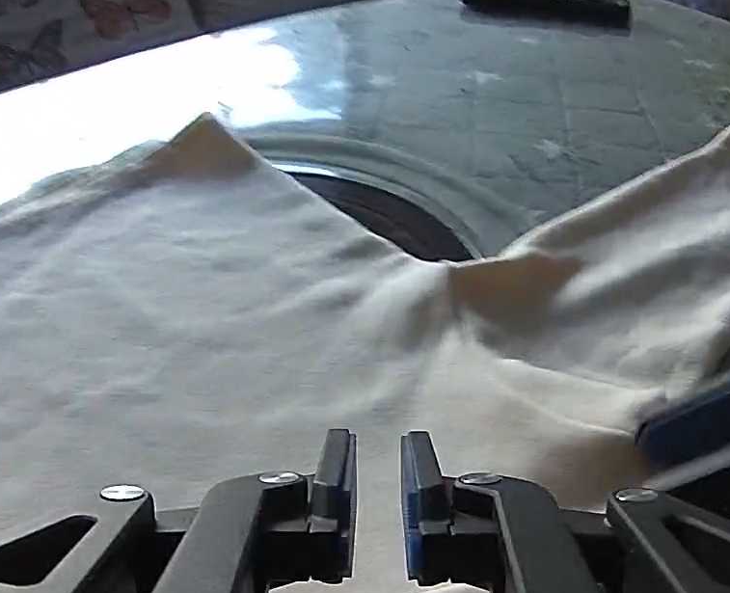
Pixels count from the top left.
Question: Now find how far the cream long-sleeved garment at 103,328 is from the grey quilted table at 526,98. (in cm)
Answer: about 31.2 cm

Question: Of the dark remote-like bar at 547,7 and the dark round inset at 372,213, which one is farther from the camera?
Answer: the dark remote-like bar

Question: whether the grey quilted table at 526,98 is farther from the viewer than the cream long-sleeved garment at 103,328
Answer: yes

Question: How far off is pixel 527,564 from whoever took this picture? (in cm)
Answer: about 7.9 cm

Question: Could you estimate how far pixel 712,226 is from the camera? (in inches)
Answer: about 12.5 in

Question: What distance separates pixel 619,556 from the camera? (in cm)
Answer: about 8.7 cm

